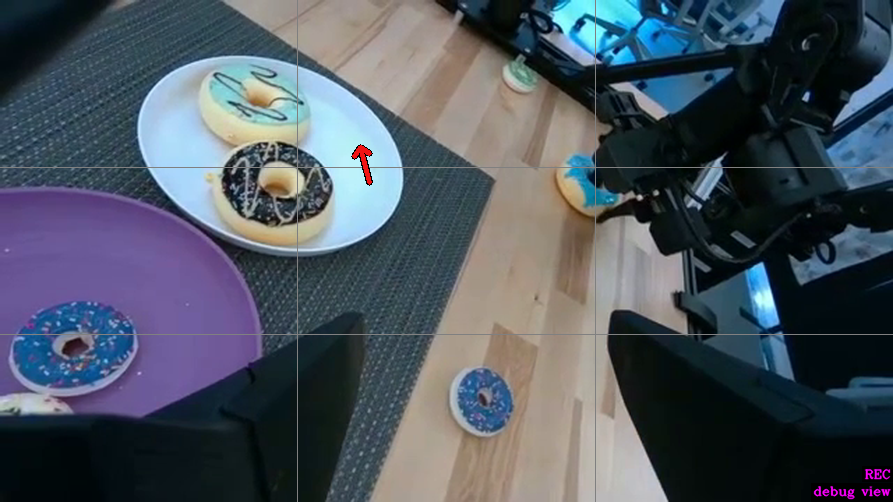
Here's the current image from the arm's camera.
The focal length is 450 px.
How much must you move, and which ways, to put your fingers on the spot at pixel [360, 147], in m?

left 0.092 m, up 0.008 m, forward 0.325 m

